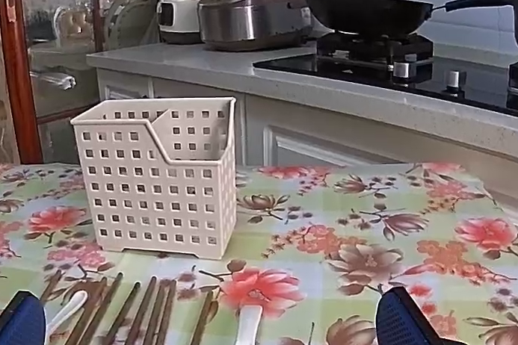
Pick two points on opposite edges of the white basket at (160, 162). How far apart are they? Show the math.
Actual span ≈ 16.1 cm
Edges: (153, 99), (153, 250)
Span in the image = 250 − 99 = 151 px
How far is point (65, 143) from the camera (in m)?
1.736
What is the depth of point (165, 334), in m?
0.360
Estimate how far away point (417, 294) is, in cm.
38.3
